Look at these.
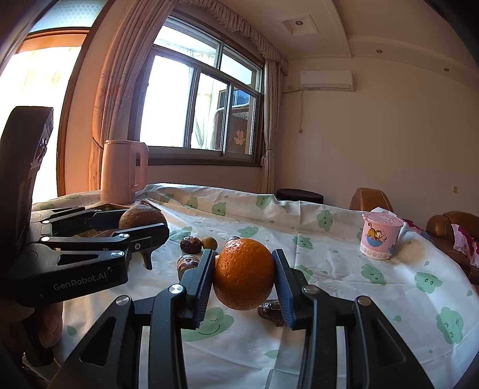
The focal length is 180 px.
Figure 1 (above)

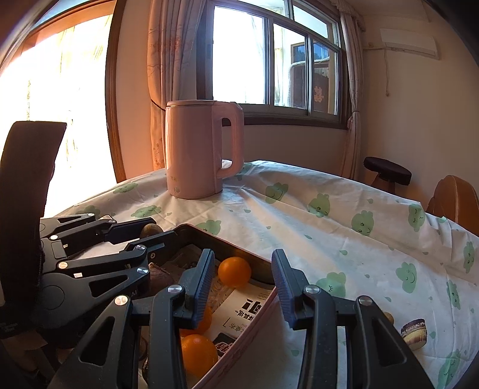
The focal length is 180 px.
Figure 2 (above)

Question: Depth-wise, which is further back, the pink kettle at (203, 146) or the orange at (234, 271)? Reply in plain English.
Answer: The pink kettle lies farther out.

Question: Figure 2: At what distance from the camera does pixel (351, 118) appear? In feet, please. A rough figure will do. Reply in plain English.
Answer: 6 feet from the camera.

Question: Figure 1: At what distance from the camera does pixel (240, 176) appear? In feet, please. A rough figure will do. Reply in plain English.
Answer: The depth is 7 feet.

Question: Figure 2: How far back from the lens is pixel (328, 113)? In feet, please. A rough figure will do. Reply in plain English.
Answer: Roughly 6 feet.

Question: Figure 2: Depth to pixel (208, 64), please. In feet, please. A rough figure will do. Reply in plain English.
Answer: Close to 3 feet.

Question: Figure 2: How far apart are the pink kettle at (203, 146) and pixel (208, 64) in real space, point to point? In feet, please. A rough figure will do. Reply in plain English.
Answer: About 3 feet.

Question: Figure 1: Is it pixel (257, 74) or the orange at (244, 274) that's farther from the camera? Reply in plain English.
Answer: Farther: pixel (257, 74)

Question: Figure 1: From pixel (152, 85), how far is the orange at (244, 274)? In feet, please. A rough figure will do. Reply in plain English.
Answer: approx 5 feet

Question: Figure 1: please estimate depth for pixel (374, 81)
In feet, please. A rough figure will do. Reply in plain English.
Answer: Pixel (374, 81) sits about 5 feet away.

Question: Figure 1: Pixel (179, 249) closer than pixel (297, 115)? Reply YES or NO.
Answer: YES.

